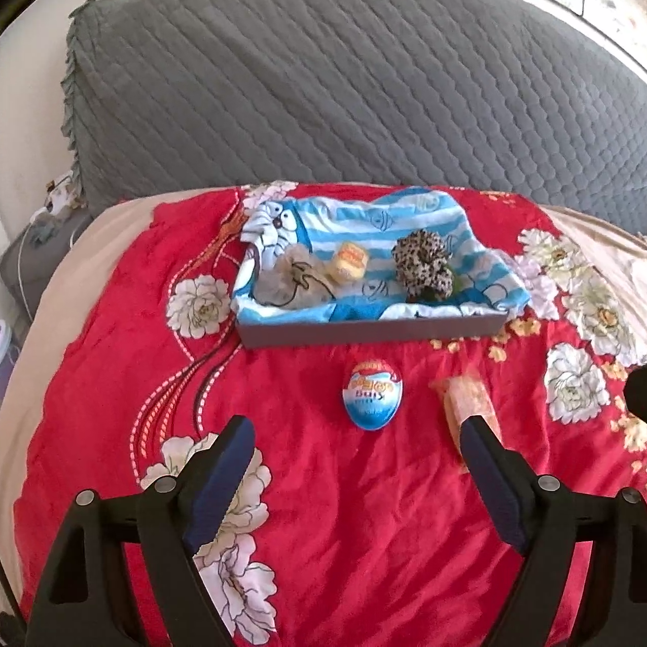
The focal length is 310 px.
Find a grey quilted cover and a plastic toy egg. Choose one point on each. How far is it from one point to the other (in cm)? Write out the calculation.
Grey quilted cover: at (248, 121), depth: about 50.3 cm
Plastic toy egg: at (371, 396), depth: about 26.1 cm
Difference across the image: about 54.3 cm
Depth difference = 50.3 - 26.1 = 24.2 cm
Distance = sqrt(difference across the image^2 + depth difference^2) = sqrt(54.3^2 + 24.2^2) = 59.4 cm
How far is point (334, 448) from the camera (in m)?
0.264
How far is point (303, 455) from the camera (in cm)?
25.7
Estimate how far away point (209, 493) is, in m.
0.072
